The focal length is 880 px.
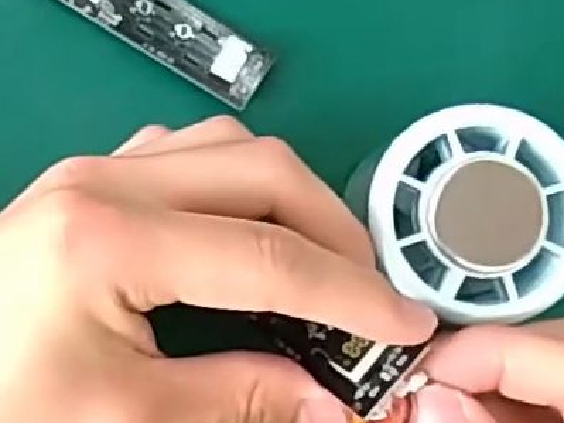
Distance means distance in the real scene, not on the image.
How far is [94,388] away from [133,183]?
0.156 feet

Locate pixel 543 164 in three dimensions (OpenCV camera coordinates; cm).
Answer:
(6.8, -1.2, 24.2)

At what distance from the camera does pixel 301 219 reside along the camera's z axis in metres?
0.224

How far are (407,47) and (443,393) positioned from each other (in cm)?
14.4

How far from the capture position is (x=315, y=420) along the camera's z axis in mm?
224

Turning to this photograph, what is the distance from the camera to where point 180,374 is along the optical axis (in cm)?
20.7

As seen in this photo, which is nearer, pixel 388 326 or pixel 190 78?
pixel 388 326

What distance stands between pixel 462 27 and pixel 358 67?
0.041 meters

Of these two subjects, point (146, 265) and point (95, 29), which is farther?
point (95, 29)

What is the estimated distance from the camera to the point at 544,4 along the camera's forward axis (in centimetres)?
32.3

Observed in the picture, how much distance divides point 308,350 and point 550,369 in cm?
5.7

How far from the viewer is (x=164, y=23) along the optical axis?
281mm

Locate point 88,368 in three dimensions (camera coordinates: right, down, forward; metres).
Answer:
(-0.043, 0.035, 0.194)

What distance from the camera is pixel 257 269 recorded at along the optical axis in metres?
0.194

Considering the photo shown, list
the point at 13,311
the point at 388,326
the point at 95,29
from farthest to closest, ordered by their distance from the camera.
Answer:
the point at 95,29
the point at 388,326
the point at 13,311

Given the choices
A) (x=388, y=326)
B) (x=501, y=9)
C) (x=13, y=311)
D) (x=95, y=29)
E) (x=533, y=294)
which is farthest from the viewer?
(x=501, y=9)

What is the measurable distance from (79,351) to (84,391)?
0.010 m

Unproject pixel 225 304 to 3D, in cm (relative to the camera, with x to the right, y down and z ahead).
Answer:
(-1.3, 2.1, 19.7)

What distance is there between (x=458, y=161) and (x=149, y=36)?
10.6 cm

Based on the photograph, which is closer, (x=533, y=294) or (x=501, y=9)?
(x=533, y=294)

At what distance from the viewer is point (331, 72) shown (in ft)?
1.025

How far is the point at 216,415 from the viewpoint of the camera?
0.696 feet

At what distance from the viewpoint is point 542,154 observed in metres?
0.242
